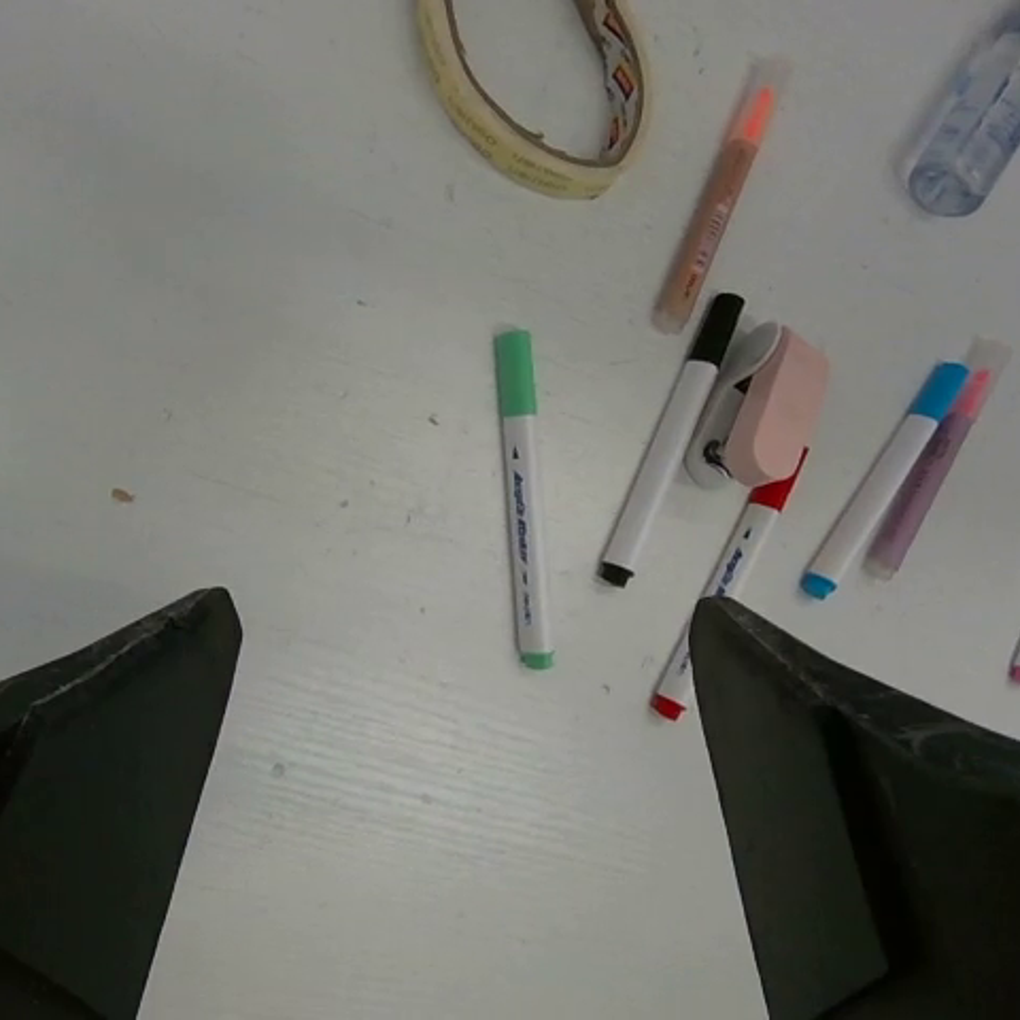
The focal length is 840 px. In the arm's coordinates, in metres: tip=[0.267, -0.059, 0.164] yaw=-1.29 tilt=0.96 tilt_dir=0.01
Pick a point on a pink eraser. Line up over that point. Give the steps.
Pink eraser: pixel (783, 409)
Spot straight below the gripper: (325, 575)
Offset right in the image: about 0.156 m
Offset up in the image: about 0.060 m
Image right, in the arm's axes = (cos(yaw), sin(yaw)) = (cos(-1.29), sin(-1.29)) = (0.277, -0.961)
Image up, in the arm's axes = (-sin(yaw), cos(yaw)) = (0.961, 0.277)
Move = offset right * image right + offset up * image up = 0.156 * (0.277, -0.961) + 0.060 * (0.961, 0.277) = (0.101, -0.133) m
New position = tip + move = (0.267, -0.059) + (0.101, -0.133) = (0.368, -0.192) m
Distance to move = sqrt(0.101^2 + (-0.133)^2) = 0.167 m
Lined up before moving (within 0.02 m)? 0.167 >= 0.02, so no
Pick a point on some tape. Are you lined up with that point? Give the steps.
Tape: pixel (559, 175)
Spot straight below the gripper: (325, 575)
Offset right in the image: about 0.079 m
Offset up in the image: about 0.144 m
Image right, in the arm's axes = (cos(yaw), sin(yaw)) = (cos(-1.29), sin(-1.29)) = (0.277, -0.961)
Image up, in the arm's axes = (-sin(yaw), cos(yaw)) = (0.961, 0.277)
Move = offset right * image right + offset up * image up = 0.079 * (0.277, -0.961) + 0.144 * (0.961, 0.277) = (0.160, -0.036) m
New position = tip + move = (0.267, -0.059) + (0.160, -0.036) = (0.427, -0.095) m
Distance to move = sqrt(0.160^2 + (-0.036)^2) = 0.164 m
Lined up (within 0.02 m)? 0.164 >= 0.02, so no
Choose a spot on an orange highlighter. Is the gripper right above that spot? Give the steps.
Orange highlighter: pixel (753, 117)
Spot straight below the gripper: (325, 575)
Offset right in the image: about 0.162 m
Offset up in the image: about 0.179 m
Image right, in the arm's axes = (cos(yaw), sin(yaw)) = (cos(-1.29), sin(-1.29)) = (0.277, -0.961)
Image up, in the arm's axes = (-sin(yaw), cos(yaw)) = (0.961, 0.277)
Move = offset right * image right + offset up * image up = 0.162 * (0.277, -0.961) + 0.179 * (0.961, 0.277) = (0.217, -0.106) m
New position = tip + move = (0.267, -0.059) + (0.217, -0.106) = (0.484, -0.165) m
Distance to move = sqrt(0.217^2 + (-0.106)^2) = 0.242 m
Lined up (within 0.02 m)? 0.242 >= 0.02, so no
